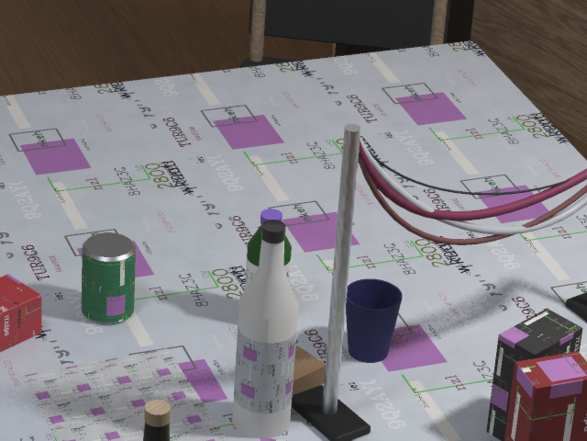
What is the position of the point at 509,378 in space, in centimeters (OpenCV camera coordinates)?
(28.0, 20.5, 300.2)

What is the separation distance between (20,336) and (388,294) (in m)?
0.51

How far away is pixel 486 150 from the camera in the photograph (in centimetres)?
373.5

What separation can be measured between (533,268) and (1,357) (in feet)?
2.66

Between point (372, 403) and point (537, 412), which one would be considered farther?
point (372, 403)

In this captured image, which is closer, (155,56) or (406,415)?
(406,415)

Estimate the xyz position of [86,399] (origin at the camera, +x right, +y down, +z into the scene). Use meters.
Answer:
(-0.275, 0.237, 3.078)

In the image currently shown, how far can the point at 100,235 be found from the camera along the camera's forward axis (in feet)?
10.58

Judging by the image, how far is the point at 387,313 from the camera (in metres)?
3.14

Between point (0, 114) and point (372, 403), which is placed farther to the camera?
point (0, 114)

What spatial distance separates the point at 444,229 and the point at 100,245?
0.58m

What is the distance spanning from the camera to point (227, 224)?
11.438 ft

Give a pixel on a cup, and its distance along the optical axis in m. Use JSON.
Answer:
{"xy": [371, 318], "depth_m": 3.142}

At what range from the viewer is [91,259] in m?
3.18

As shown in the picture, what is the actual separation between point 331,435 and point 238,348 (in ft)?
0.56

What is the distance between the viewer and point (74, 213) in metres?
3.49

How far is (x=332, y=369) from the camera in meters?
3.02

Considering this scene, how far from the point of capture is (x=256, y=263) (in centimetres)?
319.7
